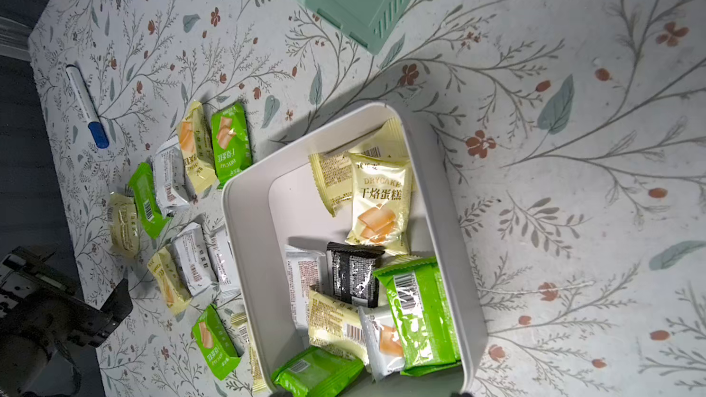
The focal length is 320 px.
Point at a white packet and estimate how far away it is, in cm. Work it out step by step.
Location: (170, 190)
Edges: (163, 144), (175, 207)
Size in pixels = √((175 − 163)² + (207 − 144)²) = 64 px
Physical size ≈ 7.7 cm
Distance from the camera = focal length × physical size ÷ size in pixels = 320 × 7.7 ÷ 64 = 38.5 cm
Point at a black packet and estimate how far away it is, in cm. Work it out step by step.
Location: (354, 259)
Edges: (350, 303), (356, 245)
Size in pixels = √((356 − 350)² + (303 − 245)²) = 58 px
Physical size ≈ 4.8 cm
Distance from the camera = focal length × physical size ÷ size in pixels = 320 × 4.8 ÷ 58 = 26.5 cm
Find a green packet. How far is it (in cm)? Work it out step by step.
Location: (410, 279)
Edges: (403, 258), (434, 371)
Size in pixels = √((434 − 403)² + (371 − 258)²) = 117 px
Physical size ≈ 7.5 cm
Distance from the camera = focal length × physical size ÷ size in pixels = 320 × 7.5 ÷ 117 = 20.5 cm
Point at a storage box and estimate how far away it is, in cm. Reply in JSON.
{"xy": [275, 212], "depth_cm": 33.2}
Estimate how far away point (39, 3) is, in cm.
59.3
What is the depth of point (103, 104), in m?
0.50
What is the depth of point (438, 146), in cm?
24.4
